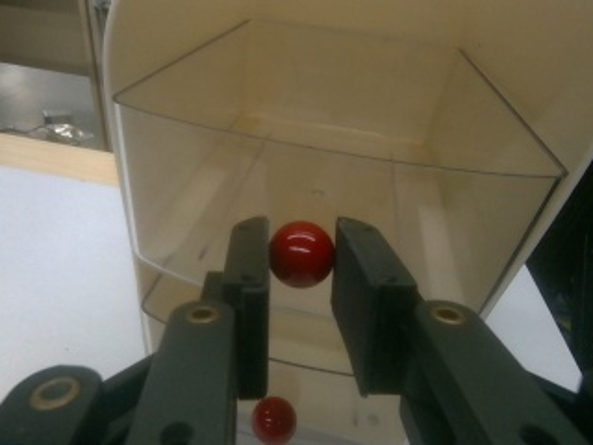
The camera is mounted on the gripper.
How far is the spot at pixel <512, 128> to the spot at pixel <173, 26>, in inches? 5 in
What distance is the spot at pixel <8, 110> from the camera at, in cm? 186 cm
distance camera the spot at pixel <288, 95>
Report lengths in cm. 25 cm
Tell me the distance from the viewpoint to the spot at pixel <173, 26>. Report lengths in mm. 131 mm
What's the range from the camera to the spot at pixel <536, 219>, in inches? 5 in
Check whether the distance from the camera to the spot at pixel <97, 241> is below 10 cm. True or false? false
